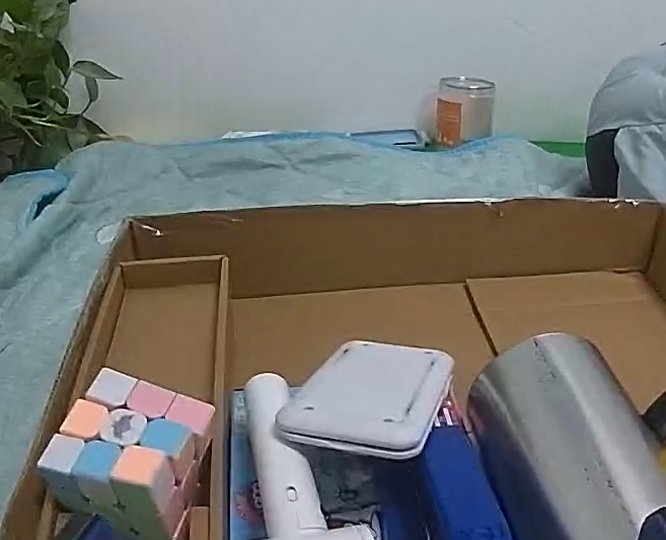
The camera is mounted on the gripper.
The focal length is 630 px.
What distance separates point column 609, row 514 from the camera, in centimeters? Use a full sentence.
The depth of point column 609, row 514 is 23.4 cm.
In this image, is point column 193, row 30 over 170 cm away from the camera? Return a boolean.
False
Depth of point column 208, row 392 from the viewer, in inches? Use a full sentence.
The camera sees point column 208, row 392 at a depth of 14.4 in.
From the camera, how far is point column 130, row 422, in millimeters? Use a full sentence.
The distance from the camera to point column 130, row 422 is 274 mm.
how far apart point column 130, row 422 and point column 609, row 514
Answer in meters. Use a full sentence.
Taking depth into account, point column 130, row 422 and point column 609, row 514 are 0.220 m apart.
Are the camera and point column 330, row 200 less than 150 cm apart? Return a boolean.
True
